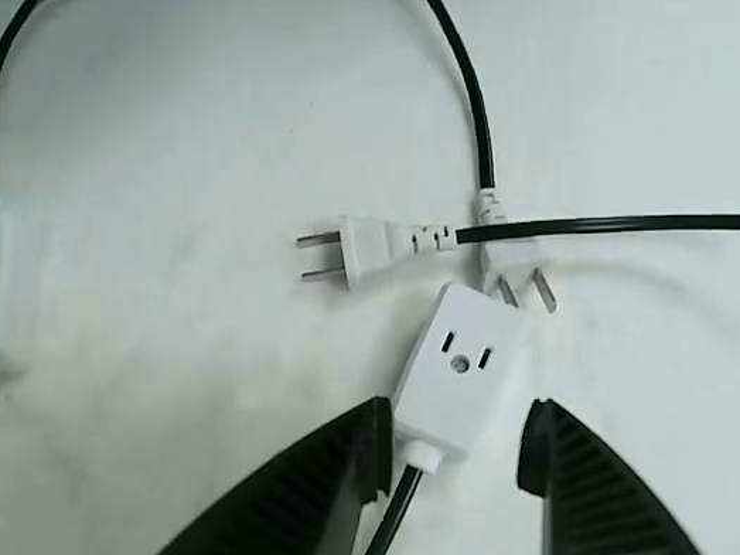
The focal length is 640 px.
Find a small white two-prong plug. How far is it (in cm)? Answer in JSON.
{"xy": [375, 244], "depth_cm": 21.7}
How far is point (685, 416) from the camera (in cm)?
21.3
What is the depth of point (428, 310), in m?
0.22
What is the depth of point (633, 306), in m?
0.23
